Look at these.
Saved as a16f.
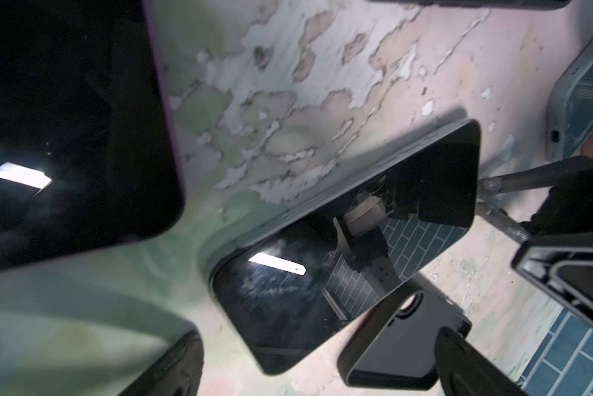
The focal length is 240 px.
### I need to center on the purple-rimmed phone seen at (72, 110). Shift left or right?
Left

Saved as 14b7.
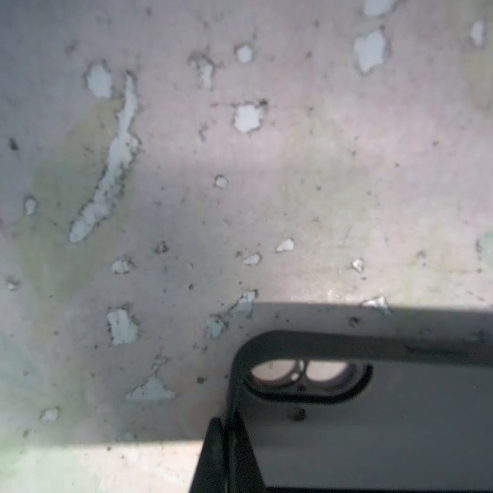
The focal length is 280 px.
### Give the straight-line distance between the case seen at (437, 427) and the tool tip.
Approximately 81 millimetres

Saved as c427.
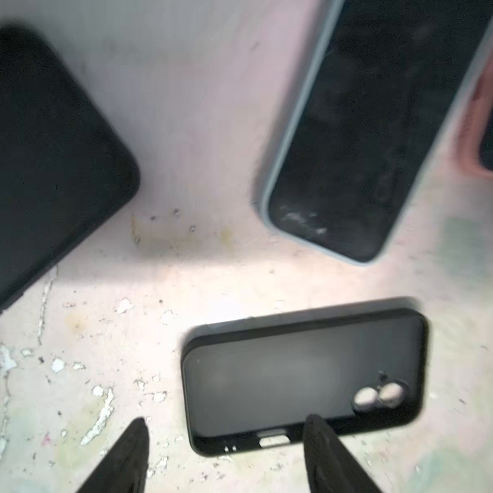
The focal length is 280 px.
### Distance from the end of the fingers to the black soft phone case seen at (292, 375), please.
Approximately 89 millimetres

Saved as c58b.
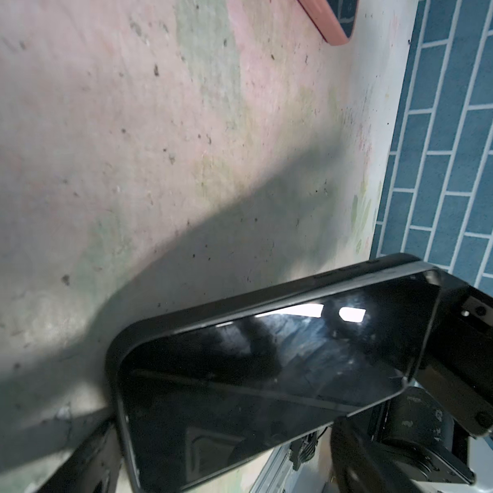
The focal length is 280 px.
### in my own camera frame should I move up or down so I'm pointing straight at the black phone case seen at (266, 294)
Up

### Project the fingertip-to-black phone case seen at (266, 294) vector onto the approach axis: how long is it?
Approximately 28 millimetres

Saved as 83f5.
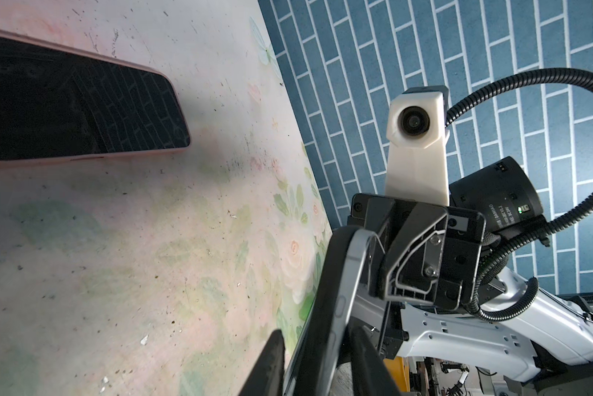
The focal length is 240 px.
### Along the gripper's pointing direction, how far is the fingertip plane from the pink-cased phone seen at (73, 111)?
Approximately 119 millimetres

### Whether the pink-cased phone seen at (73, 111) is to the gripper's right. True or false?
False

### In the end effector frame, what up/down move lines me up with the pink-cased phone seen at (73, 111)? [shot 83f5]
62 millimetres up

